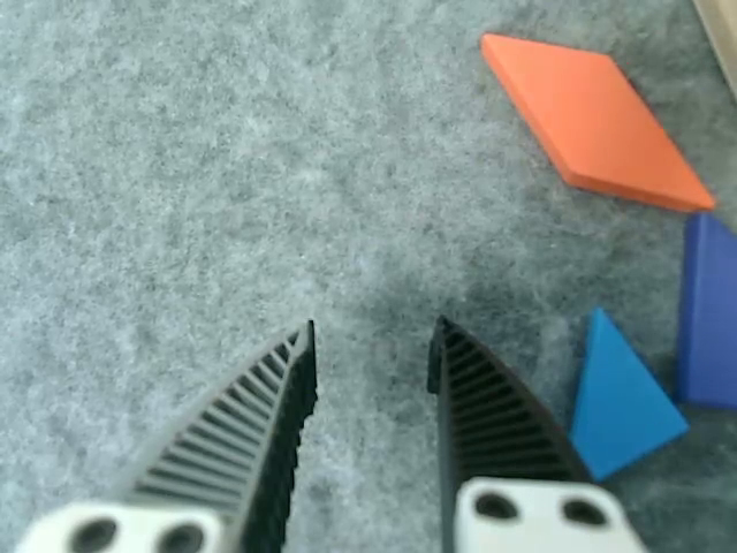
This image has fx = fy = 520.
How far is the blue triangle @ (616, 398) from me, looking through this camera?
The blue triangle @ (616, 398) sits about 127 millimetres away.
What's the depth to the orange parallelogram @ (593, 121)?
136 millimetres, roughly.
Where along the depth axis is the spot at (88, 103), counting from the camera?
About 187 millimetres.
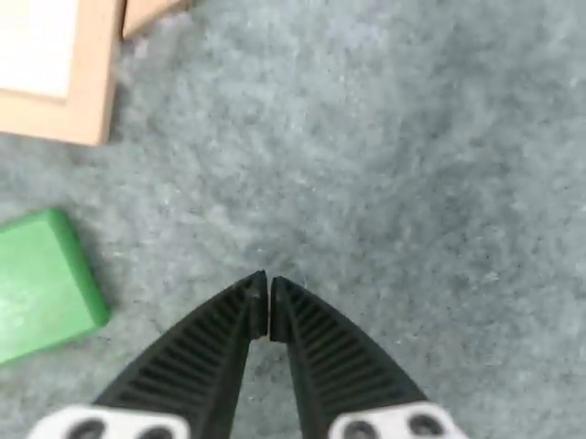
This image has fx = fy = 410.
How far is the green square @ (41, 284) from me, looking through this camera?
The green square @ (41, 284) sits about 109 millimetres away.
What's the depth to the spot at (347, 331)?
100 millimetres, roughly.
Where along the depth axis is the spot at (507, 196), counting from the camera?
About 137 millimetres.
